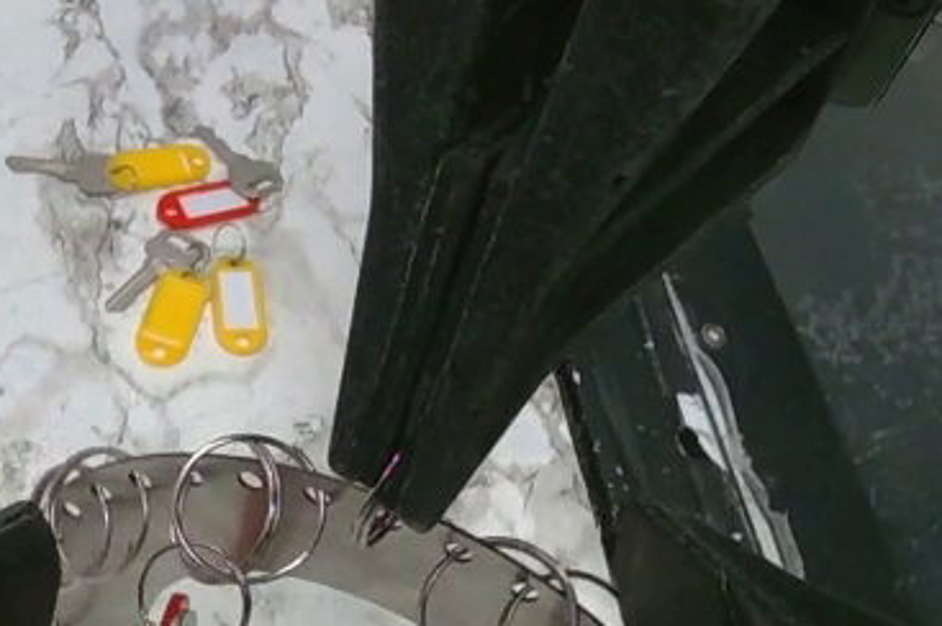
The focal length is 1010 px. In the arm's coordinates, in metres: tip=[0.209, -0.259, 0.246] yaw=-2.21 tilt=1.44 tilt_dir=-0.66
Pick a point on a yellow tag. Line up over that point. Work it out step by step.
Yellow tag: pixel (165, 334)
Going straight down, the gripper lands at: (335, 523)
Error right in the picture ≈ -0.051 m
Error up in the picture ≈ 0.188 m
Picture right, in the arm's axes = (cos(yaw), sin(yaw)) = (cos(-2.21), sin(-2.21)) = (-0.597, -0.803)
Picture up, in the arm's axes = (-sin(yaw), cos(yaw)) = (0.803, -0.597)
Move = error right × picture right + error up × picture up = -0.051 × (-0.597, -0.803) + 0.188 × (0.803, -0.597) = (0.181, -0.071) m
Goal = tip + move = (0.209, -0.259) + (0.181, -0.071) = (0.390, -0.330) m
Distance to move = √(0.181² + (-0.071)²) = 0.194 m
Lined up to begin with (within 0.02 m)? 0.194 ≥ 0.02, so no
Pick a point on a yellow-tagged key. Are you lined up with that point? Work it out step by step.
Yellow-tagged key: pixel (160, 165)
Going straight down, the gripper lands at: (335, 523)
Error right in the picture ≈ -0.064 m
Error up in the picture ≈ 0.282 m
Picture right, in the arm's axes = (cos(yaw), sin(yaw)) = (cos(-2.21), sin(-2.21)) = (-0.597, -0.803)
Picture up, in the arm's axes = (-sin(yaw), cos(yaw)) = (0.803, -0.597)
Move = error right × picture right + error up × picture up = -0.064 × (-0.597, -0.803) + 0.282 × (0.803, -0.597) = (0.265, -0.117) m
Goal = tip + move = (0.209, -0.259) + (0.265, -0.117) = (0.474, -0.376) m
Distance to move = √(0.265² + (-0.117)²) = 0.290 m
Lined up (within 0.02 m)? 0.290 ≥ 0.02, so no
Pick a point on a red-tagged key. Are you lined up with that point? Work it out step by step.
Red-tagged key: pixel (211, 203)
Going straight down, the gripper lands at: (335, 523)
Error right in the picture ≈ -0.038 m
Error up in the picture ≈ 0.262 m
Picture right, in the arm's axes = (cos(yaw), sin(yaw)) = (cos(-2.21), sin(-2.21)) = (-0.597, -0.803)
Picture up, in the arm's axes = (-sin(yaw), cos(yaw)) = (0.803, -0.597)
Move = error right × picture right + error up × picture up = -0.038 × (-0.597, -0.803) + 0.262 × (0.803, -0.597) = (0.233, -0.126) m
Goal = tip + move = (0.209, -0.259) + (0.233, -0.126) = (0.442, -0.385) m
Distance to move = √(0.233² + (-0.126)²) = 0.265 m
Lined up (within 0.02 m)? 0.265 ≥ 0.02, so no
